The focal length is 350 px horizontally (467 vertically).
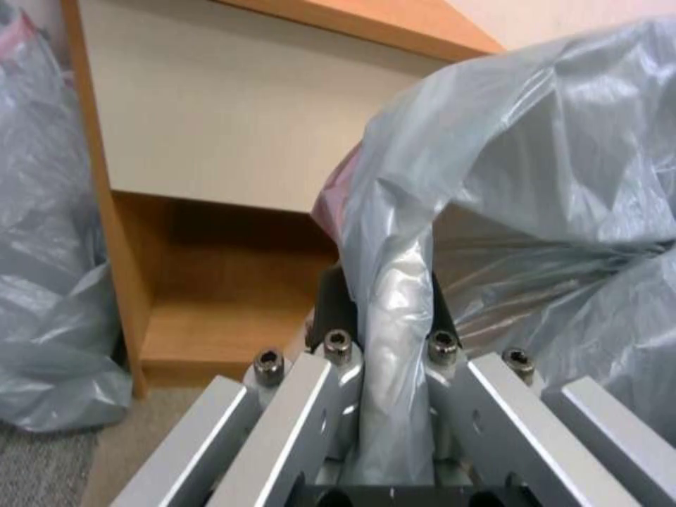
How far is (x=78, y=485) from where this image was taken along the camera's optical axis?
1.382ft

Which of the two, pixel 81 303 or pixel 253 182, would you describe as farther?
pixel 81 303

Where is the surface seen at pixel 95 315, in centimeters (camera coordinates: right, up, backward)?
(-30.8, -5.9, -42.9)

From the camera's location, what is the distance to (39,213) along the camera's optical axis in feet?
1.277

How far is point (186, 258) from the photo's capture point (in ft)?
1.951

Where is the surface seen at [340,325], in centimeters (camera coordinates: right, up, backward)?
(0.0, -1.7, -11.1)

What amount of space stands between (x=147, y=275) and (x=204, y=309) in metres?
0.092

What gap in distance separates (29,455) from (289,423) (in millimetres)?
544

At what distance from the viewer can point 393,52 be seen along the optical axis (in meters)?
0.306

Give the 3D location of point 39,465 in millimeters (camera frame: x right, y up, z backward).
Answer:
(-375, -198, -425)

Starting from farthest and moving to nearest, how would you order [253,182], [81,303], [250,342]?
[250,342] → [81,303] → [253,182]

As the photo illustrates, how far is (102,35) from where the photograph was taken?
0.889ft

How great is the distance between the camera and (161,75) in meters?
0.293

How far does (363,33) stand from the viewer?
28.7 centimetres

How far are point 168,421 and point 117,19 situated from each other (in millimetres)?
393

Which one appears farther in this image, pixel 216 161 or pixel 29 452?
pixel 29 452

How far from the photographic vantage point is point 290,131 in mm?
336

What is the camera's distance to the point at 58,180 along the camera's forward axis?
0.402m

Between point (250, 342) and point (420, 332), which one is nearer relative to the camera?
point (420, 332)

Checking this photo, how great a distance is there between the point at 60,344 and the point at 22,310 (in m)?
0.047

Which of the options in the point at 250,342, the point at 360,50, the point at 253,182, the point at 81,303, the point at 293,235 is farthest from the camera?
the point at 293,235

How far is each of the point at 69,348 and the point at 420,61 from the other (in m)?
0.467

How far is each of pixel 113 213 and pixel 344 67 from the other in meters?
0.260
